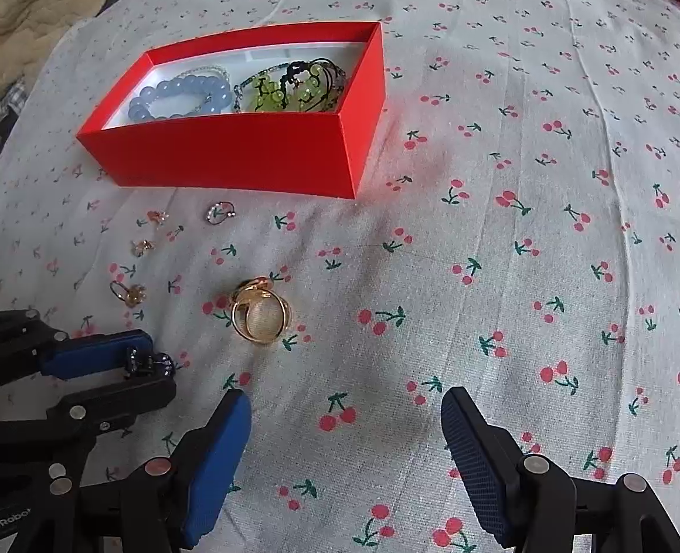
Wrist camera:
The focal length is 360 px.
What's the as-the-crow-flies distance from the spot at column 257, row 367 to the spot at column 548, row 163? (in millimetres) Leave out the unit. 184
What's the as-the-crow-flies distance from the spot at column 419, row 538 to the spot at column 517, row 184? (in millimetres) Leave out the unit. 167
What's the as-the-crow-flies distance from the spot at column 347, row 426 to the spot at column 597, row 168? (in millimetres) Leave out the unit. 194
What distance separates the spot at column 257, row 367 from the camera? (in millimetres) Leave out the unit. 146
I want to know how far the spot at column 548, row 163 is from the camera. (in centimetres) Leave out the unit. 17.0
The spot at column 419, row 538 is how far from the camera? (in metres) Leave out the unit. 0.099
